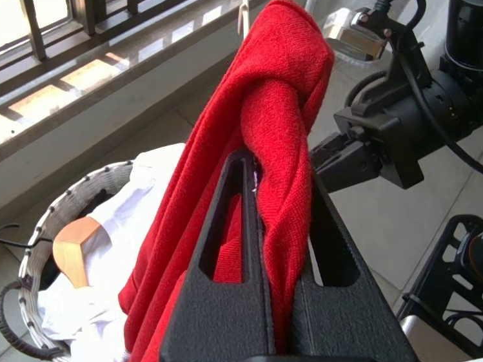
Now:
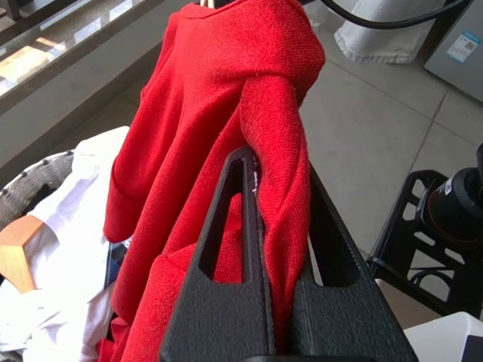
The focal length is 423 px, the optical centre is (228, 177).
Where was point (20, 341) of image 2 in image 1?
[70, 332]
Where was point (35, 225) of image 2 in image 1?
[93, 226]
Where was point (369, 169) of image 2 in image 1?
[408, 205]
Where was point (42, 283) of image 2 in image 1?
[94, 281]
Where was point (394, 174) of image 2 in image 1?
[433, 215]
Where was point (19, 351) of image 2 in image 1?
[68, 341]
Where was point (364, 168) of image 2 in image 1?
[403, 203]
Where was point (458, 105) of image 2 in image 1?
out of view
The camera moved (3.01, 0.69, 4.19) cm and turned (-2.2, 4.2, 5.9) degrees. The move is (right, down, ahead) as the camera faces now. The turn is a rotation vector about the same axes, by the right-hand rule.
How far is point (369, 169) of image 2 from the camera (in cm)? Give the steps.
Match in image 1: (408, 205)
Lens distortion: small
Without the rotation = (408, 205) rotated by (2.2, -4.2, -5.9) degrees = (373, 172)
Shift in x = 373 - 369 = 4 px, too small to triangulate
Depth by eye: about 129.3 cm
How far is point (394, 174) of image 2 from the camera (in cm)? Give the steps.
Match in image 1: (433, 215)
Lens distortion: small
Without the rotation = (433, 215) rotated by (2.2, -4.2, -5.9) degrees = (398, 179)
Shift in y = 179 - 174 = 5 px, too small to triangulate
Depth by eye: about 130.4 cm
